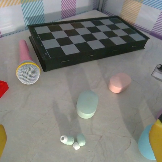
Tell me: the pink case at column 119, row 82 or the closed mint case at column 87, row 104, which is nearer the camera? the closed mint case
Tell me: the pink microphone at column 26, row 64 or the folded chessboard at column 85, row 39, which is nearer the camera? the pink microphone
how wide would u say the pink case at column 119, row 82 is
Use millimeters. 42 millimeters
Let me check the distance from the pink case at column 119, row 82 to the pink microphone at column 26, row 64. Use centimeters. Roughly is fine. 21 centimeters
